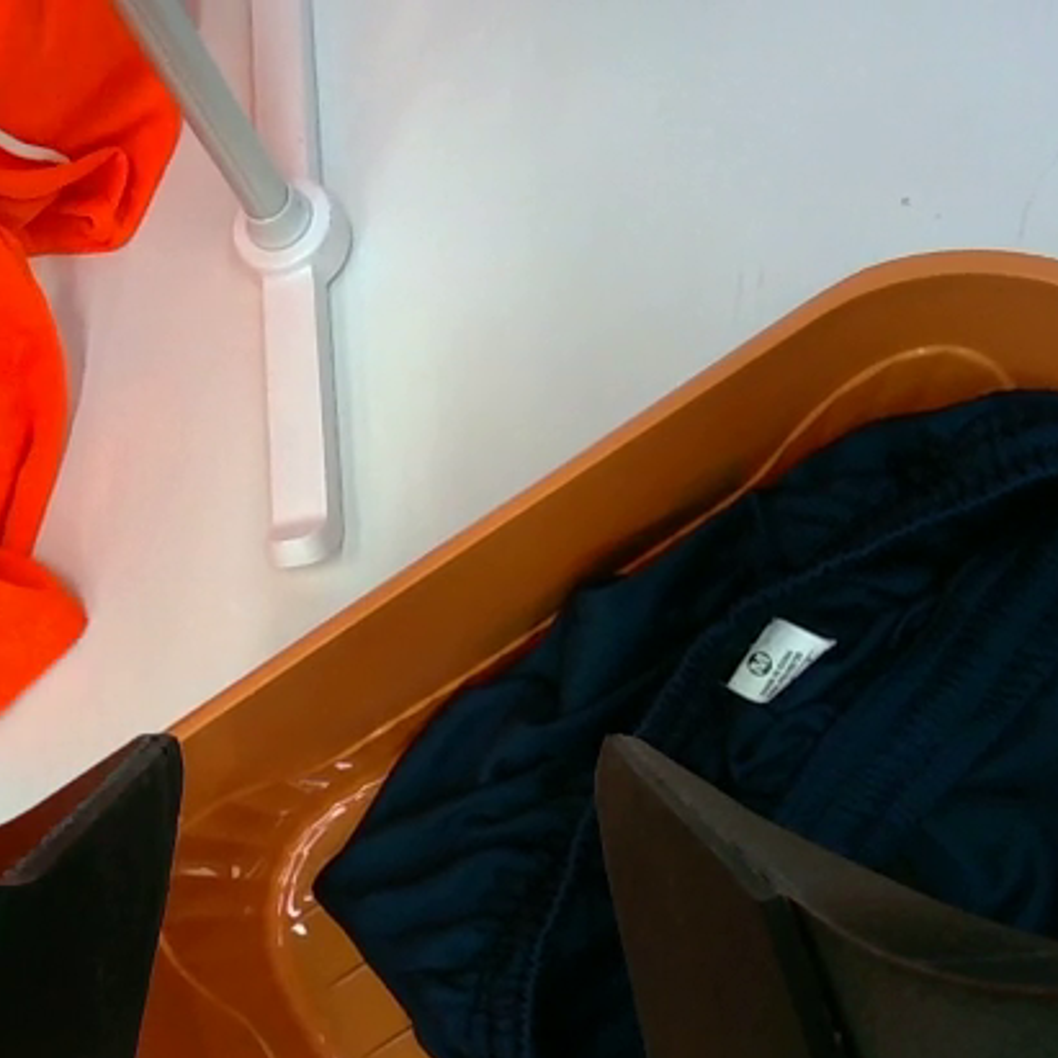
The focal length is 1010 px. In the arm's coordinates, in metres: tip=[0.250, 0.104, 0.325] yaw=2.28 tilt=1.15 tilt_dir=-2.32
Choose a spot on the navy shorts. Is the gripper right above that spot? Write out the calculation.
Navy shorts: pixel (796, 770)
Going straight down, the gripper lands at: (543, 848)
Offset right in the picture ≈ 0.090 m
Offset up in the picture ≈ 0.025 m
Picture right, in the arm's axes = (cos(yaw), sin(yaw)) = (cos(2.28), sin(2.28)) = (-0.651, 0.759)
Picture up, in the arm's axes = (-sin(yaw), cos(yaw)) = (-0.759, -0.651)
Move = offset right × picture right + offset up × picture up = 0.090 × (-0.651, 0.759) + 0.025 × (-0.759, -0.651) = (-0.078, 0.052) m
Goal = tip + move = (0.250, 0.104) + (-0.078, 0.052) = (0.172, 0.156) m
Length of the move = √((-0.078)² + 0.052²) = 0.094 m
Lined up (within 0.02 m)? 0.094 ≥ 0.02, so no
